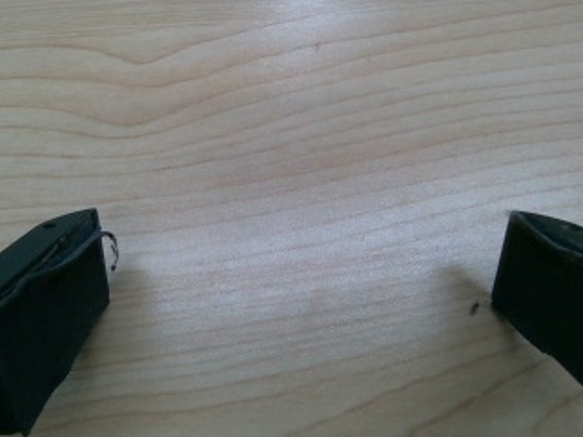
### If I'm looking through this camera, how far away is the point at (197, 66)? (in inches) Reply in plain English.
The point at (197, 66) is at a depth of 4.9 in.

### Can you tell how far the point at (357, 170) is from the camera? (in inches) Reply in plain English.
Seen from the camera, the point at (357, 170) lies at a depth of 4.4 in.

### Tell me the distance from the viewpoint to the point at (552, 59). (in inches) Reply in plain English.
Along the camera's viewing axis, the point at (552, 59) is 5.3 in out.

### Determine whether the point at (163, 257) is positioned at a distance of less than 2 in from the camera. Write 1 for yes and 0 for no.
0

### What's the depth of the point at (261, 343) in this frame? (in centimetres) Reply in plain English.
The camera is separated from the point at (261, 343) by 9.3 cm.

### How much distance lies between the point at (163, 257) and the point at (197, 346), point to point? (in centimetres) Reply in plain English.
The segment joining the point at (163, 257) and the point at (197, 346) has a length of 2.4 cm.

